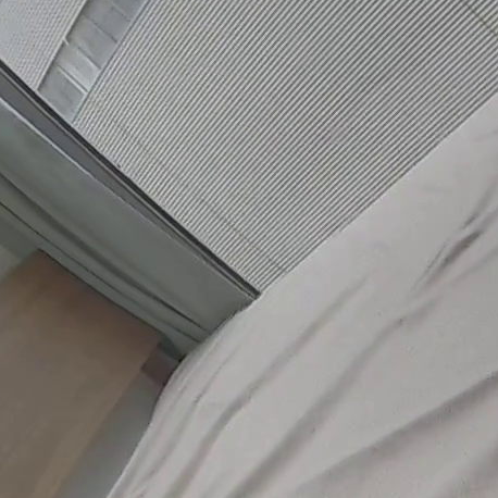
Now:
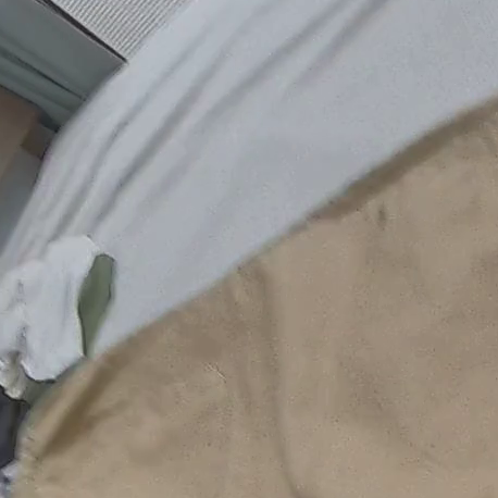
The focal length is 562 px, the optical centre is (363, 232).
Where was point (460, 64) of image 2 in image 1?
out of view
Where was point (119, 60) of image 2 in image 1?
[250, 296]
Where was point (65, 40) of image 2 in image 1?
[193, 274]
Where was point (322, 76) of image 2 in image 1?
out of view
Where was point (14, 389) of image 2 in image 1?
out of view
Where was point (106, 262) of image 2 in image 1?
out of view
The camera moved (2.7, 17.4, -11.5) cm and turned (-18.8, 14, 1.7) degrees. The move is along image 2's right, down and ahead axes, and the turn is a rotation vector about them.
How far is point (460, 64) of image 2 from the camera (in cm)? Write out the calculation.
Match in image 1: out of view, so can't triangulate
Depth by eye ≈ 32.5 cm
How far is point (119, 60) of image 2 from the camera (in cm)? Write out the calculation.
Match in image 1: (250, 296)
Lens distortion: too large to triangulate
Depth by eye ≈ 130.3 cm
